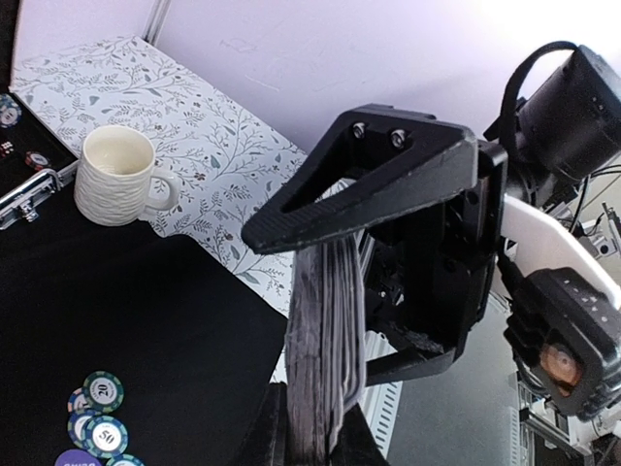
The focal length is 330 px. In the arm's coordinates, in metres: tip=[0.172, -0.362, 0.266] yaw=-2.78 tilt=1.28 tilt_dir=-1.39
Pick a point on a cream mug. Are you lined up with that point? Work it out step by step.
Cream mug: pixel (113, 201)
Spot straight below the gripper: (308, 395)
Offset right in the image: about -0.133 m
Offset up in the image: about 0.222 m
Image right, in the arm's axes = (cos(yaw), sin(yaw)) = (cos(-2.78), sin(-2.78)) = (-0.935, -0.354)
Image up, in the arm's axes = (-sin(yaw), cos(yaw)) = (0.354, -0.935)
Move = offset right * image right + offset up * image up = -0.133 * (-0.935, -0.354) + 0.222 * (0.354, -0.935) = (0.203, -0.160) m
Target = tip + move = (0.172, -0.362) + (0.203, -0.160) = (0.375, -0.522) m
Distance to move = sqrt(0.203^2 + (-0.160)^2) = 0.258 m
Lined up (within 0.02 m)? 0.258 >= 0.02, so no
